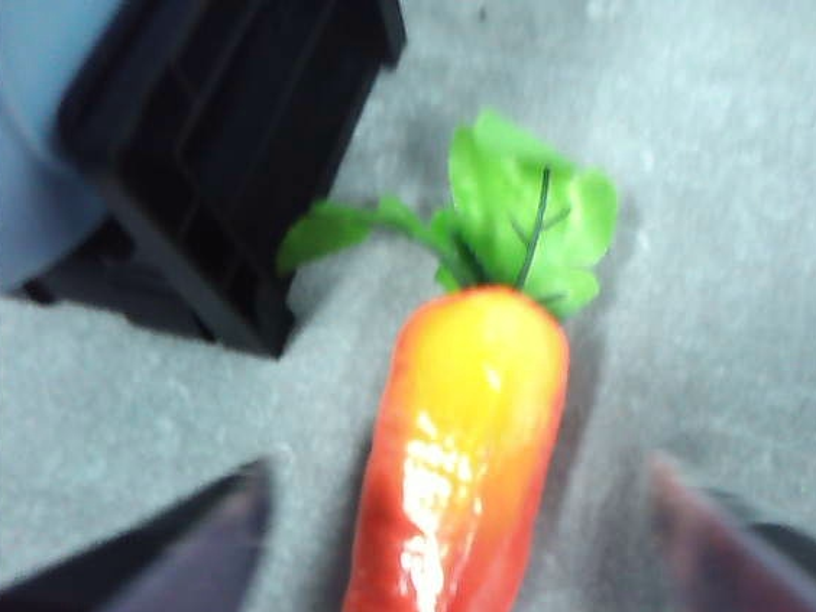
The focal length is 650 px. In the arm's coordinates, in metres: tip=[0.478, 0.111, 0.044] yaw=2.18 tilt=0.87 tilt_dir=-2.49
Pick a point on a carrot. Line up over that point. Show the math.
Carrot: at (455, 479)
Going straight down, the gripper lands at: (465, 471)
Gap right in the image ≈ -0.001 m
Gap up in the image ≈ -0.005 m
Image right, in the arm's axes = (cos(yaw), sin(yaw)) = (cos(2.18), sin(2.18)) = (-0.572, 0.820)
Image up, in the arm's axes = (-sin(yaw), cos(yaw)) = (-0.820, -0.572)
Move = gap right · image right + gap up · image up = -0.001 · (-0.572, 0.820) + (-0.005) · (-0.820, -0.572) = (0.005, 0.002) m
New position = tip + move = (0.478, 0.111) + (0.005, 0.002) = (0.483, 0.113) m
Distance to move = √(0.005² + 0.002²) = 0.005 m
Already lined up (within 0.02 m)? 0.005 < 0.02, so yes
